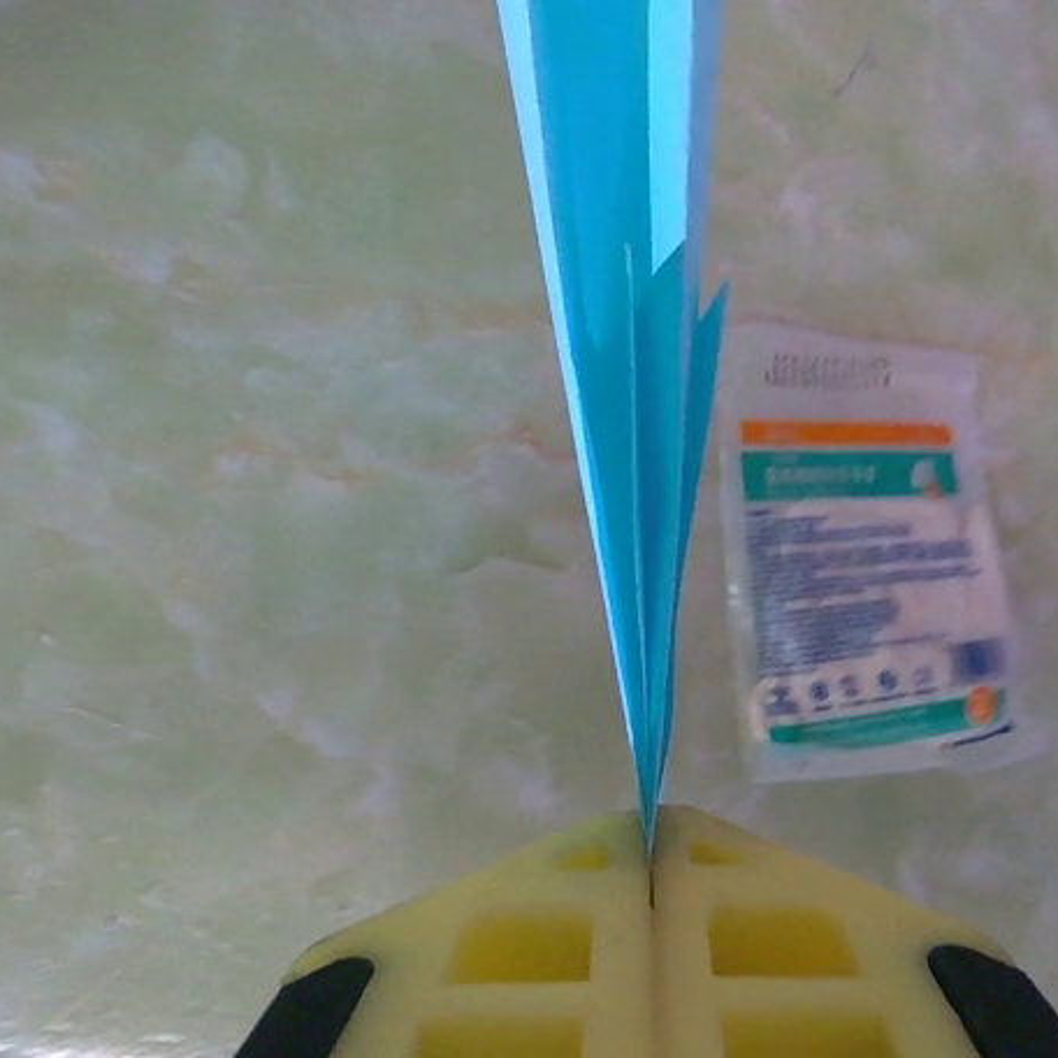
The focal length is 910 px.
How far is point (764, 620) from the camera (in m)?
0.241
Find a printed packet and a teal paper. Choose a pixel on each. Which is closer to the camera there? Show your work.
Printed packet: at (871, 622), depth ≈ 24.9 cm
Teal paper: at (613, 26), depth ≈ 9.3 cm
Compare the depths: 9.3 < 24.9
Closer: teal paper
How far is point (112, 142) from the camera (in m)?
0.189
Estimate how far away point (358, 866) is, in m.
0.193
